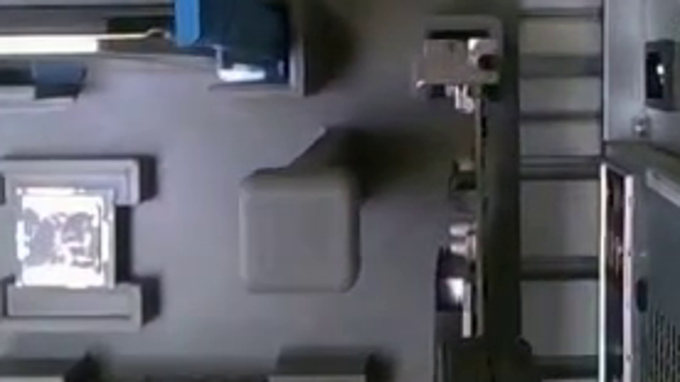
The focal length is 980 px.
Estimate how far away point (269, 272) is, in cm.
23.8
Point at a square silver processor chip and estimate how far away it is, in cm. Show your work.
Location: (62, 220)
Opposite edges: (65, 188), (65, 287)
Span in the image = 287 − 188 = 99 px
Real span ≈ 3.7 cm
Distance = focal length × real span / span in the image = 980 × 3.7 / 99 = 36.6 cm
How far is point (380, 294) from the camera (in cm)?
37.4
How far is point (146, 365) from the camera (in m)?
0.374
